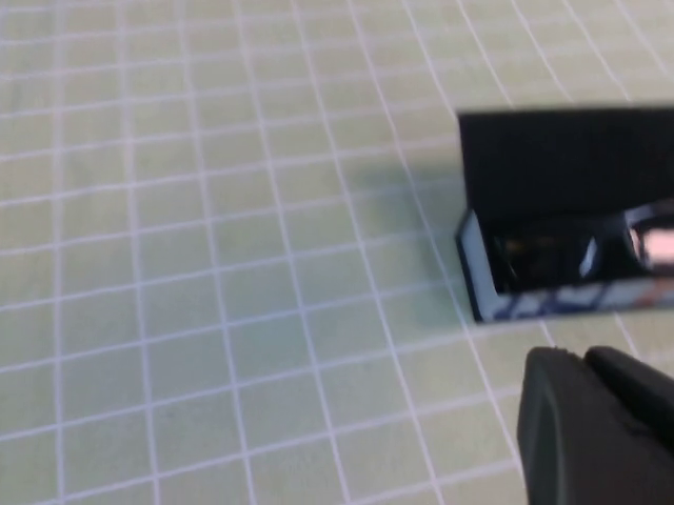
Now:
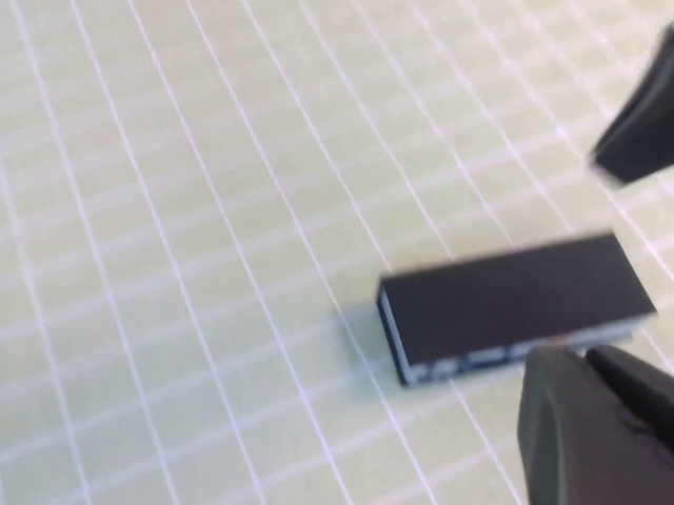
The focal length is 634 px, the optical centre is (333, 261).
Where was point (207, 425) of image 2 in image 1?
[277, 307]
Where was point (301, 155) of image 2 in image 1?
[408, 74]
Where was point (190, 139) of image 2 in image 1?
[298, 43]
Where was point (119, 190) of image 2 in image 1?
[222, 79]
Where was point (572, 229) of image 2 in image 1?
out of view
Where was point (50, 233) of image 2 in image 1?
[150, 106]
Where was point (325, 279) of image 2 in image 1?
[416, 193]
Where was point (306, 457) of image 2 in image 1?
[372, 355]
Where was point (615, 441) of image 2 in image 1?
on the gripper
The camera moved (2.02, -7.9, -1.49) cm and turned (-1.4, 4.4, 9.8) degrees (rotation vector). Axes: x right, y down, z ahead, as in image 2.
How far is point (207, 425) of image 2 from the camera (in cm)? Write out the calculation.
Same point in image 1: (277, 307)
Lens distortion: small
Corrected for the turn = (277, 307) rotated by (1.4, -4.4, -9.8) degrees = (235, 305)
Disparity in y = 305 − 425 = -120 px
Pixels from centre = 305 − 261 = 44 px
Depth = (focal length × move down − pixels from centre × move ahead) / disparity = (634 × (-7.9) − 44 × (-1.49)) / (-120) = (-5008.6 − (-65.56)) / (-120) = -4943.04 / (-120) = 41.2 cm
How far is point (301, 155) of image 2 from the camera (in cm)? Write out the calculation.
Same point in image 1: (408, 74)
Lens distortion: small
Corrected for the turn = (408, 74) rotated by (1.4, -4.4, -9.8) degrees = (325, 52)
Disparity in y = 52 − 155 = -103 px
Pixels from centre = 52 − 261 = -209 px
Depth = (focal length × move down − pixels from centre × move ahead) / disparity = (634 × (-7.9) − (-209) × (-1.49)) / (-103) = (-5008.6 − 311.41) / (-103) = -5320.01 / (-103) = 51.7 cm
